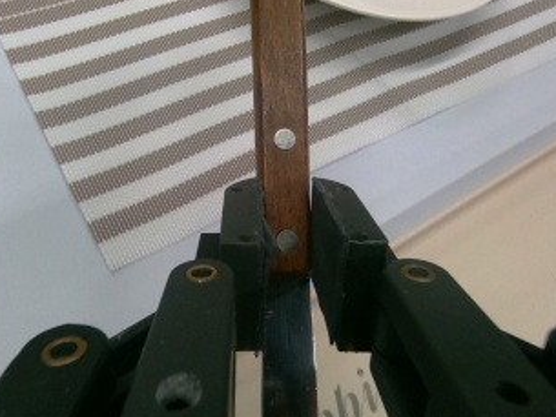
Need depth of the spot at pixel (30, 26) from the camera.
=> approximately 21 centimetres
Need depth of the spot at pixel (551, 42) from the camera.
=> approximately 30 centimetres
Need depth of the spot at pixel (128, 323) from the camera.
=> approximately 17 centimetres
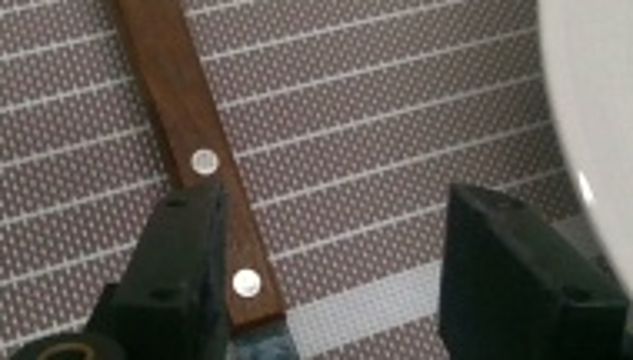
Need depth of the spot at pixel (218, 35) from the camera.
=> approximately 18 centimetres
Need depth of the knife @ (191, 135) from the camera.
=> approximately 16 centimetres
Need depth of the spot at pixel (574, 118) from the camera.
=> approximately 15 centimetres
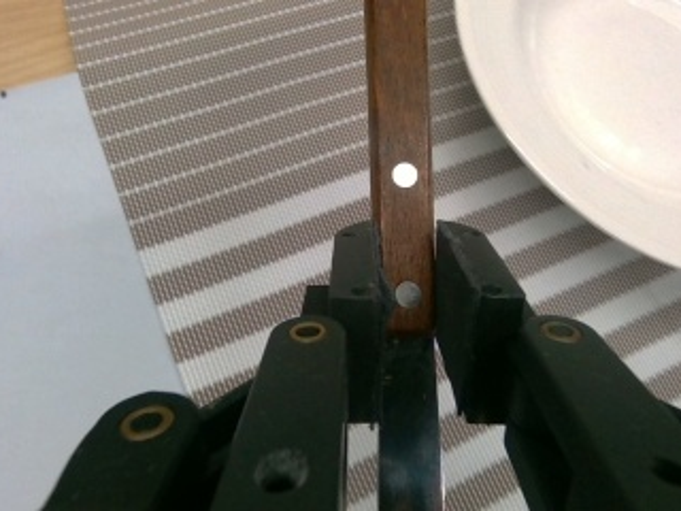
Need depth of the wooden handle @ (399, 160) from the camera.
=> approximately 9 centimetres
Need depth of the spot at pixel (198, 224) from the camera.
=> approximately 18 centimetres
Need depth of the spot at pixel (303, 173) from the camera.
=> approximately 19 centimetres
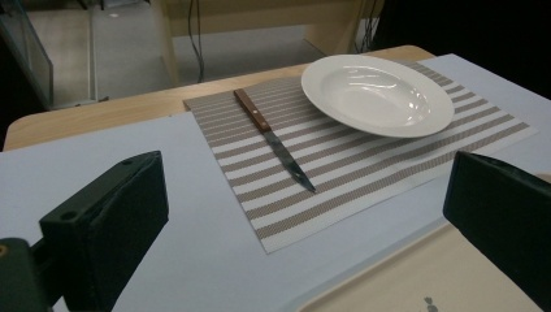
Need depth of the knife @ (274, 138) from the camera.
=> approximately 36 centimetres
Need depth of the spot at pixel (91, 147) from the camera.
=> approximately 33 centimetres
Need depth of the spot at pixel (194, 264) from the camera.
=> approximately 24 centimetres
